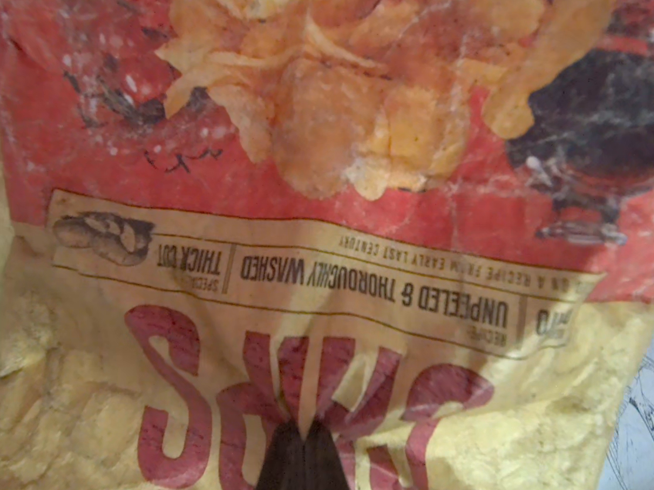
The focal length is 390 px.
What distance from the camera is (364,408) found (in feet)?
0.315

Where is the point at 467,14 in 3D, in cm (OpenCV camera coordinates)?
(2.8, -4.4, 8.0)

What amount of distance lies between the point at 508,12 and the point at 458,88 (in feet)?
0.052

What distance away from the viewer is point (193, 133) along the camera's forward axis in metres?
0.093

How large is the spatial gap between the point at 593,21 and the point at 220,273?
0.297 ft

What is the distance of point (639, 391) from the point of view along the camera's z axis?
1.340 feet

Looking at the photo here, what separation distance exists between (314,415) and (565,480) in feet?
0.230

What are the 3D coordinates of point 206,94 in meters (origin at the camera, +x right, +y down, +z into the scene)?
(-0.029, -0.034, 0.091)

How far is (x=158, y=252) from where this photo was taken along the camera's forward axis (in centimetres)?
9.5

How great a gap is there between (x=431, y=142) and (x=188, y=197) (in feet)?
0.190

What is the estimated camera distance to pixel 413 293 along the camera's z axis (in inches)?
3.66

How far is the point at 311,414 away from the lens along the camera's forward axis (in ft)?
0.301

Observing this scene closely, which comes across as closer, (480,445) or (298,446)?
(298,446)

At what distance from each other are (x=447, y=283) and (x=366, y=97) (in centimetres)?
4.3

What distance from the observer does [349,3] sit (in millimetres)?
85

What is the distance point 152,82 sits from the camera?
0.299ft

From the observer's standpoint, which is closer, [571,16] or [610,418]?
[571,16]

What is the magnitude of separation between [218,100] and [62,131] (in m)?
0.039

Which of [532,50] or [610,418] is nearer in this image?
[532,50]

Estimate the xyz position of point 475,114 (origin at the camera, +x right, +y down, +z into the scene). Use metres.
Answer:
(0.030, -0.025, 0.082)

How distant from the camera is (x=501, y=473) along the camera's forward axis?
108mm
